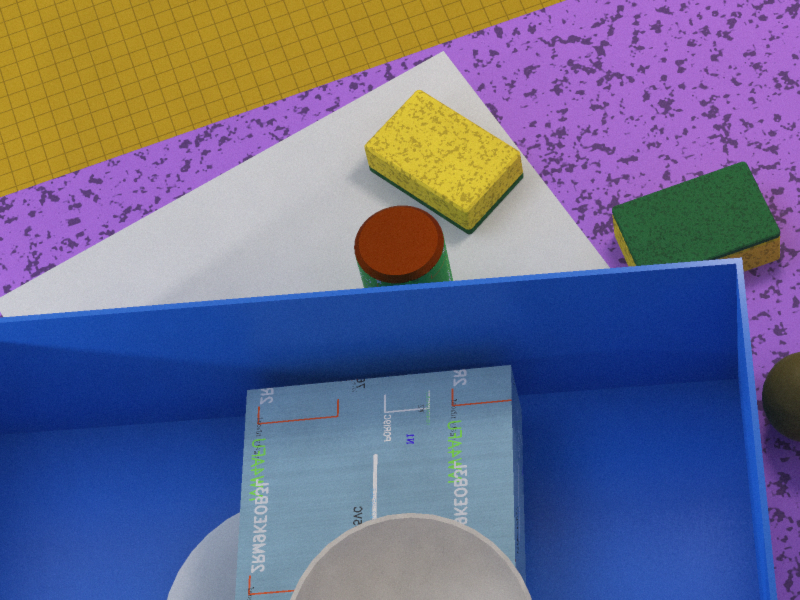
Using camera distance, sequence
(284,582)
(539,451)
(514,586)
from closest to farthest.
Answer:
(514,586) < (284,582) < (539,451)

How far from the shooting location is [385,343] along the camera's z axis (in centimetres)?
177.4

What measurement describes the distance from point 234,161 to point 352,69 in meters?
0.861

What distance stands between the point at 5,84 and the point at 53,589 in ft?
3.897

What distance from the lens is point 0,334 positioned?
5.752 ft

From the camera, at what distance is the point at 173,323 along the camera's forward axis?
174.4 centimetres

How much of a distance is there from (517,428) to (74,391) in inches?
13.09

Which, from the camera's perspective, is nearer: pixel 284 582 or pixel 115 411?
pixel 284 582

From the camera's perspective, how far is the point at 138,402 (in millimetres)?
1845

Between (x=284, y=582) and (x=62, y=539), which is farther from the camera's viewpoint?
(x=62, y=539)

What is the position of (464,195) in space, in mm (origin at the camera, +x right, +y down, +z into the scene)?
(50, -81, 1903)

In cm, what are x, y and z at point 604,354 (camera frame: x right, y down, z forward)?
(14.9, 4.0, 179.4)

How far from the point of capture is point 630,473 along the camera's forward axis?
180.2 centimetres

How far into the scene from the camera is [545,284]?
1.707m

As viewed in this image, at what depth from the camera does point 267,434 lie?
69.65 inches

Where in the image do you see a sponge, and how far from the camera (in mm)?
[700,222], 1860 mm

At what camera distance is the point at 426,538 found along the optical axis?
5.251 feet

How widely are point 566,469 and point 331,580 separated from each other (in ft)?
0.908
